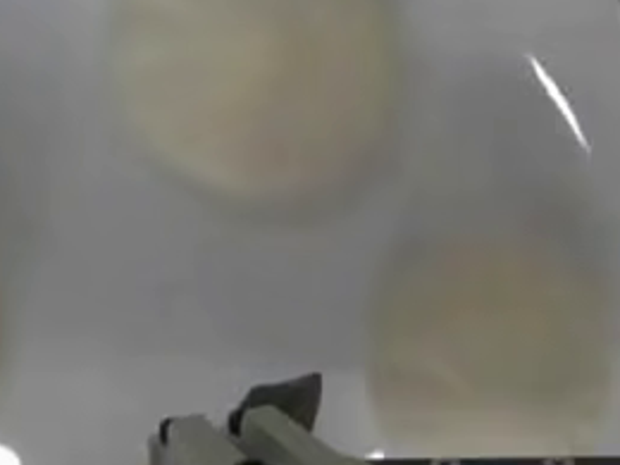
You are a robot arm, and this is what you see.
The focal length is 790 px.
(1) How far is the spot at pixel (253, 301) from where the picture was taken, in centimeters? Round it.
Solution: Depth: 25 cm.
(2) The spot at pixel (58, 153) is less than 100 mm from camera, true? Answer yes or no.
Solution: no
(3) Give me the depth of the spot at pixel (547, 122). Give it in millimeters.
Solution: Roughly 247 mm from the viewpoint.
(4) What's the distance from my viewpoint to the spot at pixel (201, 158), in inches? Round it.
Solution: The depth is 9 in.
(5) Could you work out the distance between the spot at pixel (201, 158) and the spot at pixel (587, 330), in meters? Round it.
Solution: About 0.14 m.
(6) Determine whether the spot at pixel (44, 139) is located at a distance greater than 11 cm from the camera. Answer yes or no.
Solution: yes
